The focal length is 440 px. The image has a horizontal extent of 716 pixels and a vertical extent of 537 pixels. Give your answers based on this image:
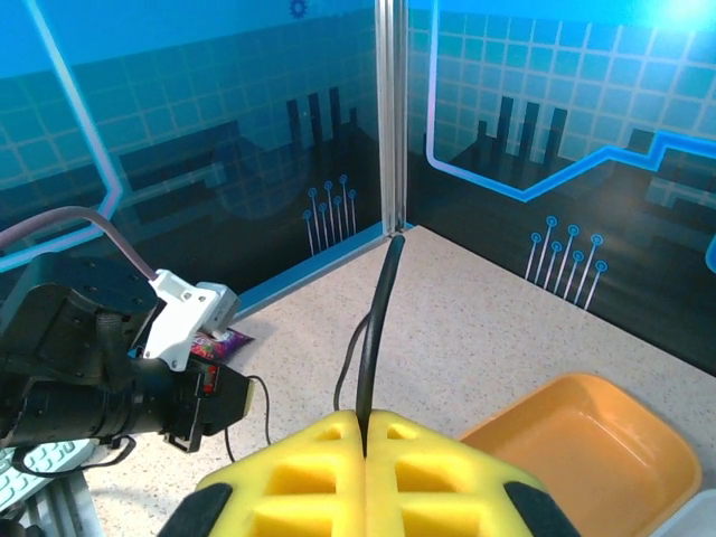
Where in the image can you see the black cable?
[380,303]

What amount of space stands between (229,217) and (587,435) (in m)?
0.60

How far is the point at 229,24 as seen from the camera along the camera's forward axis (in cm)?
58.5

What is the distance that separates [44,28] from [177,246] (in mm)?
310

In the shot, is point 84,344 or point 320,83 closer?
point 84,344

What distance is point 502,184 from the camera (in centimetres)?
73.3

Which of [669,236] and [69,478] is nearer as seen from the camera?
[69,478]

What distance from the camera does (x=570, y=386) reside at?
0.53 m

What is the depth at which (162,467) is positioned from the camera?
1.735ft

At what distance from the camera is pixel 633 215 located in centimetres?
59.1

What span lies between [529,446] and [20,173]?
0.68 metres

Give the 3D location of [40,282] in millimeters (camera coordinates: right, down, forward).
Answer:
(-169, 5, 230)

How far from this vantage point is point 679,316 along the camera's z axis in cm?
59.8

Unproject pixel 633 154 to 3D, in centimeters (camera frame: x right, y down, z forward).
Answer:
(35.4, -15.3, 56.1)

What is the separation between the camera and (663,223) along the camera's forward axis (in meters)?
0.56

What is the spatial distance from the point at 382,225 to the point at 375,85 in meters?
0.29

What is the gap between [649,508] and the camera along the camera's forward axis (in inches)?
18.03

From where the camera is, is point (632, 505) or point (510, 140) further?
point (510, 140)
